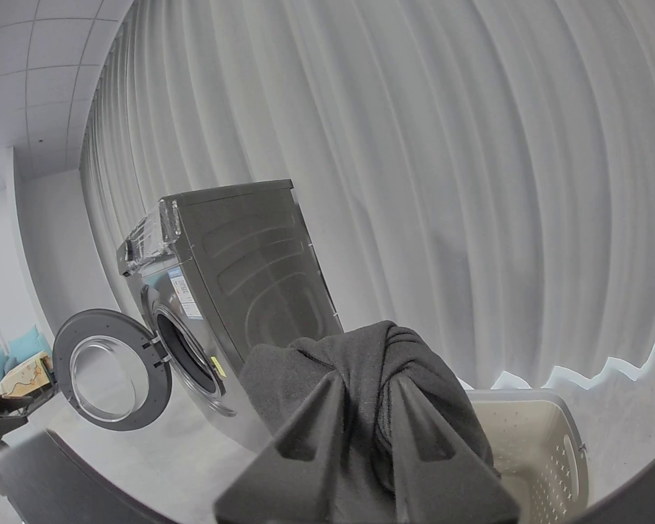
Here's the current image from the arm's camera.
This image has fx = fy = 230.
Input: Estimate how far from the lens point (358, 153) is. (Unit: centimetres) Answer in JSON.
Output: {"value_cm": 56.2}
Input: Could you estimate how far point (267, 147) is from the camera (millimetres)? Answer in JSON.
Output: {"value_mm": 777}
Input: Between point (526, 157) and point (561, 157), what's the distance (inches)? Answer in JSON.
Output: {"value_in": 3.6}
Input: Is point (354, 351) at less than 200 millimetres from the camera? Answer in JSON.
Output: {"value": true}
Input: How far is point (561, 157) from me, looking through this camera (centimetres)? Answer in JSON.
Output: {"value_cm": 32.9}
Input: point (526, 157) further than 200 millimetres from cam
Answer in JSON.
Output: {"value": true}
